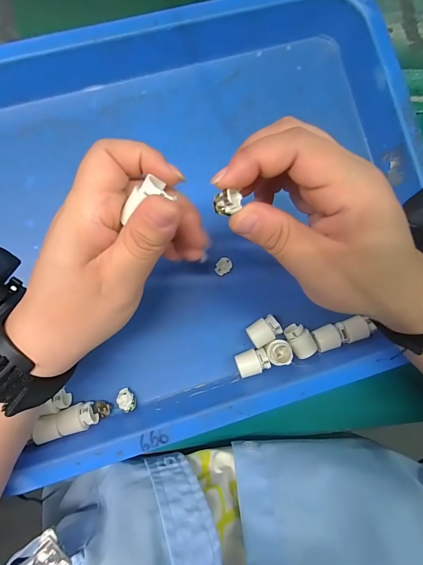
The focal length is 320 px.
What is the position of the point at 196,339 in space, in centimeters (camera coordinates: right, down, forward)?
(-1.4, 5.2, 28.9)

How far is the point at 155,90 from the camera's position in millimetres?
300

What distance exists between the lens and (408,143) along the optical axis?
0.280m

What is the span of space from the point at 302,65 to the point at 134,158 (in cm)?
25.6

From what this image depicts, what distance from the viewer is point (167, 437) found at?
243 mm

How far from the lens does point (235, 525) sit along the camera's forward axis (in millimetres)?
200

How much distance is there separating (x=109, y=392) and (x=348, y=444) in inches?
8.19

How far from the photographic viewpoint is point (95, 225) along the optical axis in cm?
15.0

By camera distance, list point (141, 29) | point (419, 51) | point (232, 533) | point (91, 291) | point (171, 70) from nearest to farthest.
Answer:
point (91, 291)
point (232, 533)
point (141, 29)
point (171, 70)
point (419, 51)

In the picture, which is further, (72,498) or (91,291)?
(72,498)

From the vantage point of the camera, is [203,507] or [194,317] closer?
[203,507]

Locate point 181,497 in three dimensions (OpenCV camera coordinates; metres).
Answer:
(-0.019, 0.140, 0.209)

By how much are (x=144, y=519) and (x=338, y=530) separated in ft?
0.375

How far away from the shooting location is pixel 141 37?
0.904 ft

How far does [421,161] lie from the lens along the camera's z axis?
0.916 ft

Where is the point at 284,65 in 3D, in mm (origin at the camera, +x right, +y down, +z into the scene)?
(72, -215, 317)

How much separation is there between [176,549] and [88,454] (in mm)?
94

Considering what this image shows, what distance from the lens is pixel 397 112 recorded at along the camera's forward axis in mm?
281

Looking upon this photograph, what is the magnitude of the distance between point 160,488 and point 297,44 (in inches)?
16.00

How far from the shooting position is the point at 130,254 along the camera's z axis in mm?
150

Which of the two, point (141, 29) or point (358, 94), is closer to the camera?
point (141, 29)

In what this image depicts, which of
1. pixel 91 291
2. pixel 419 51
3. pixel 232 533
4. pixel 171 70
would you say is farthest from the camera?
pixel 419 51

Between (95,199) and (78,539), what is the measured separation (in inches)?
8.64
